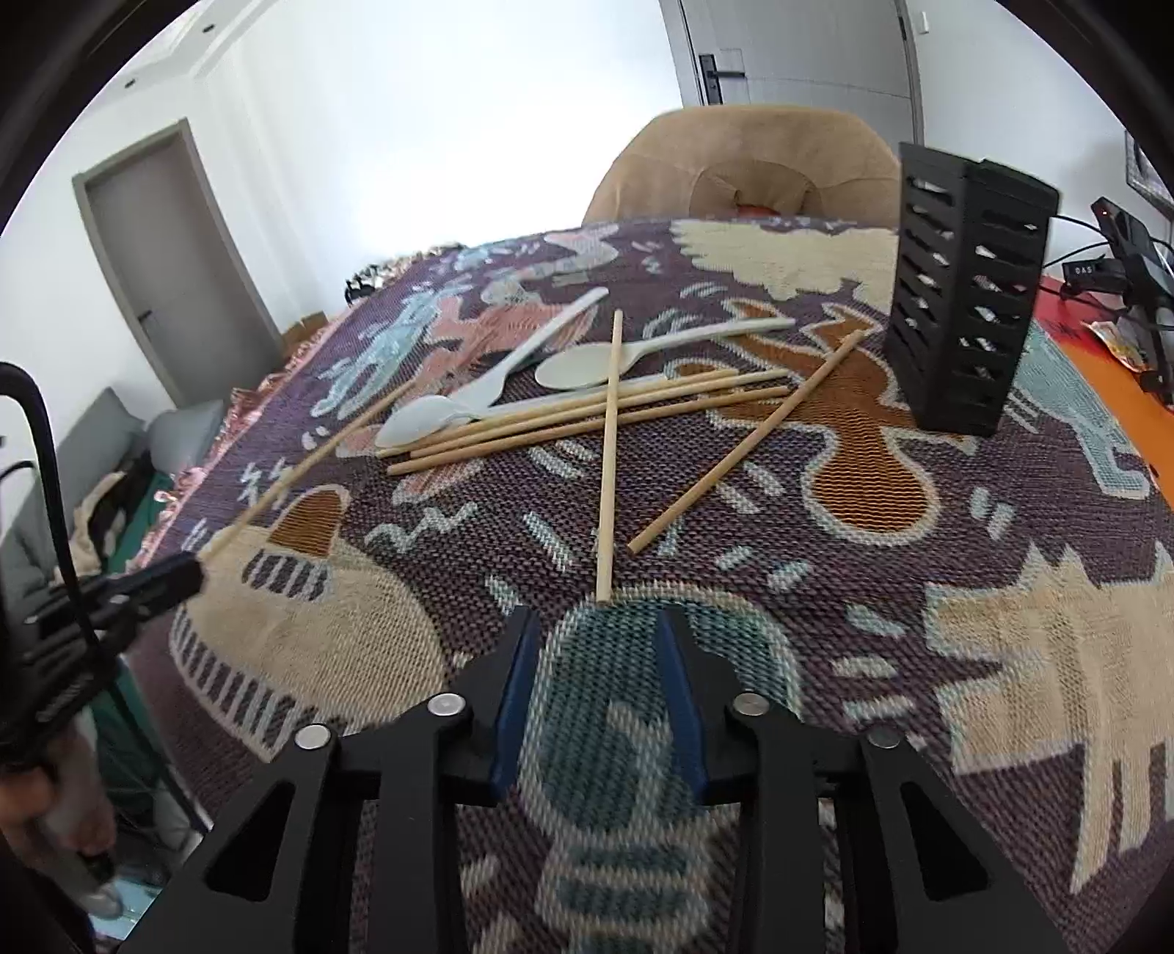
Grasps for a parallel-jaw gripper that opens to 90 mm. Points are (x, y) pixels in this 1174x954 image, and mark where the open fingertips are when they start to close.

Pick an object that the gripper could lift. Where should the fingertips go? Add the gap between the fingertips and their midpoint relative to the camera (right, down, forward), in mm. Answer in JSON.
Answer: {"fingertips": [[747, 399], [820, 434]], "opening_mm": 40, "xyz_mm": [83, -39, 184]}

